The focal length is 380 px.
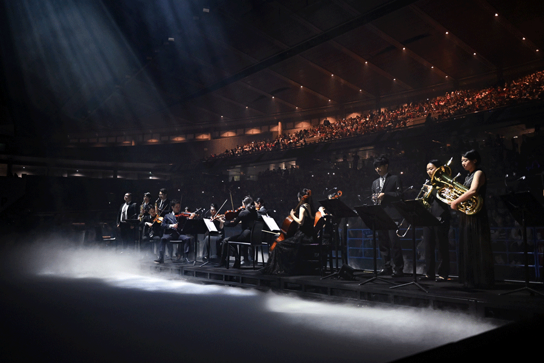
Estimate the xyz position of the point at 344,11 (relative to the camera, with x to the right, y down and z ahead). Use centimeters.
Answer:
(253, -595, 1315)

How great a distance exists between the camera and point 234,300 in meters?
4.41

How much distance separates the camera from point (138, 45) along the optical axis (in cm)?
1323

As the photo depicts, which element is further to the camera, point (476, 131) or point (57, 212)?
point (57, 212)

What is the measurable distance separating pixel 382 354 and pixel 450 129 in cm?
903

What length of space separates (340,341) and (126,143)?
76.1 ft

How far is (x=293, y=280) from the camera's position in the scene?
4754 mm

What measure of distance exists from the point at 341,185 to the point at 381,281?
6.55 meters

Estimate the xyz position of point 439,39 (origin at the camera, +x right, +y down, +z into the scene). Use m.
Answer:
(6.42, -5.44, 14.44)

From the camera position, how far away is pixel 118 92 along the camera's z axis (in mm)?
18719

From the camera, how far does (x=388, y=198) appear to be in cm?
481

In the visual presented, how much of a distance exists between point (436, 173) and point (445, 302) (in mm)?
1270

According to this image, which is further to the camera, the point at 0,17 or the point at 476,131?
the point at 0,17

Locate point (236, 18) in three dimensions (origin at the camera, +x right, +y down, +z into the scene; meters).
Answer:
(-1.35, -6.12, 14.12)

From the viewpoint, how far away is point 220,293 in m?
4.95

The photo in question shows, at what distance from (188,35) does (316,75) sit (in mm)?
6264

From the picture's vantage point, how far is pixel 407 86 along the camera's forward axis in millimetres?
17797

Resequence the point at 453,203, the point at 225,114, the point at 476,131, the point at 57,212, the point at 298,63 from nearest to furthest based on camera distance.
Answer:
the point at 453,203 < the point at 476,131 < the point at 57,212 < the point at 298,63 < the point at 225,114

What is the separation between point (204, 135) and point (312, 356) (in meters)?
21.7

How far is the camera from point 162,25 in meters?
12.1

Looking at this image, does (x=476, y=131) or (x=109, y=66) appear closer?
(x=476, y=131)

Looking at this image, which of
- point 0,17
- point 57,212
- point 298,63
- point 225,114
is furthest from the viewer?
point 225,114

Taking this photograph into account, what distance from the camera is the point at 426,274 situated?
452cm
